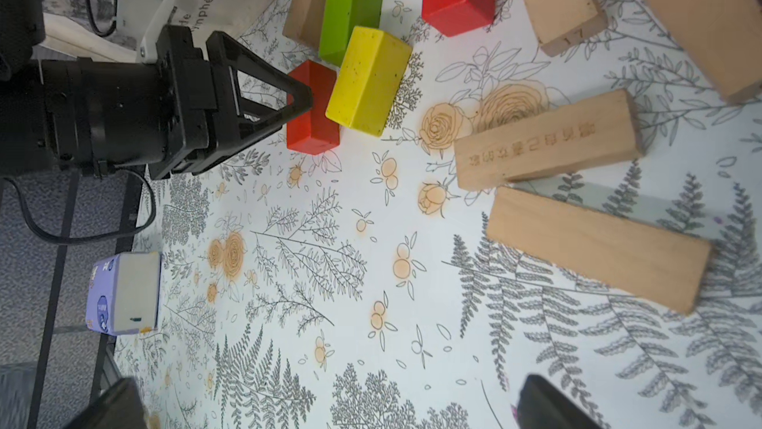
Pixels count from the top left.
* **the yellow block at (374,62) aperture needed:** 3.9 centimeters.
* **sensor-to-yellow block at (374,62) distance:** 24.0 centimeters.
